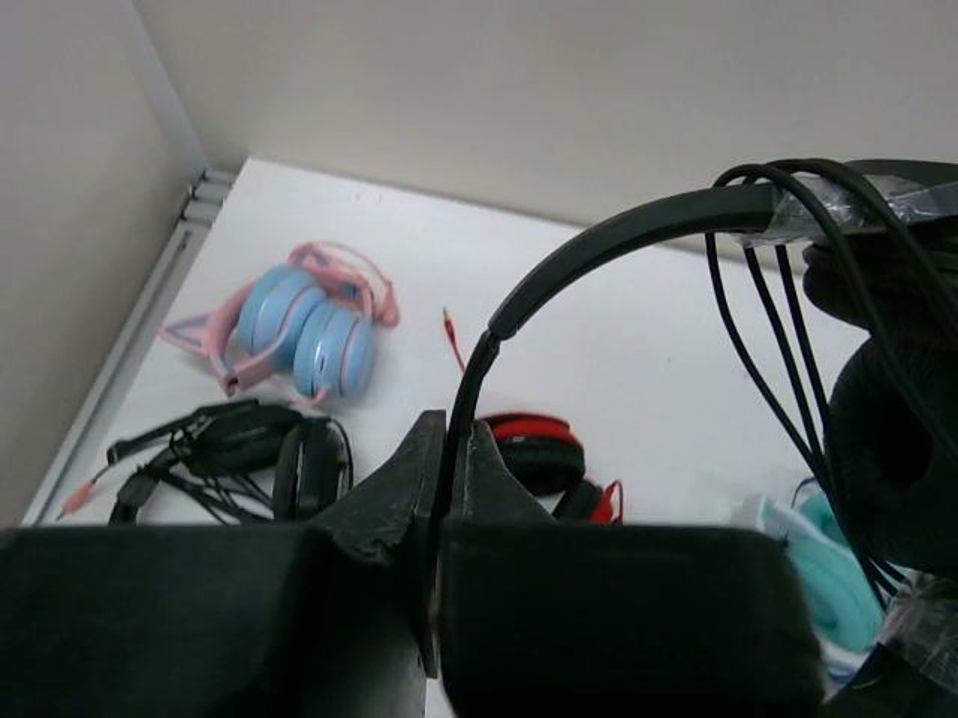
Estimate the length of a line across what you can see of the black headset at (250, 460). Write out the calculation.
Real size ~ 17.1 cm
Endpoints: (108, 462), (350, 460)
Apparent size = sqrt((350 - 108)**2 + (462 - 460)**2) = 242 px
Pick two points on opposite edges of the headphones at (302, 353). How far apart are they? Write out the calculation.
Real size ~ 11.6 cm
Endpoints: (259, 280), (327, 396)
Apparent size = sqrt((327 - 259)**2 + (396 - 280)**2) = 134 px
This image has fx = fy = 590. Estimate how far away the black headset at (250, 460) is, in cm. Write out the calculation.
Distance = focal length * real size / apparent size = 590 * 17.1 / 242 = 41.7 cm
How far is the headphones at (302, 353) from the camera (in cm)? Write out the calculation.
Distance = focal length * real size / apparent size = 590 * 11.6 / 134 = 51.1 cm
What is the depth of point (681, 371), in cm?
59.1
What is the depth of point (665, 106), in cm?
50.9
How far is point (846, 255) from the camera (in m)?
0.12
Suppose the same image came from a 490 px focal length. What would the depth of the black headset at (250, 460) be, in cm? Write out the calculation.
Distance = focal length * real size / apparent size = 490 * 17.1 / 242 = 34.6 cm
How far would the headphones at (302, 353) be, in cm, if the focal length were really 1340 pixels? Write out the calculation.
Distance = focal length * real size / apparent size = 1340 * 11.6 / 134 = 116.0 cm
